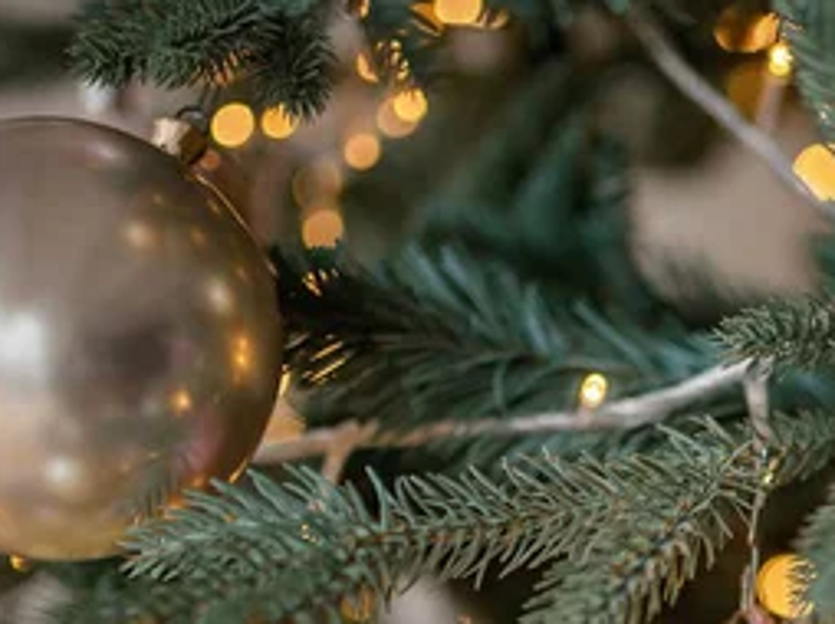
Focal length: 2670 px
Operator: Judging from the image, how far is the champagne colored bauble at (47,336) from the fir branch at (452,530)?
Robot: Around 9.4 cm.
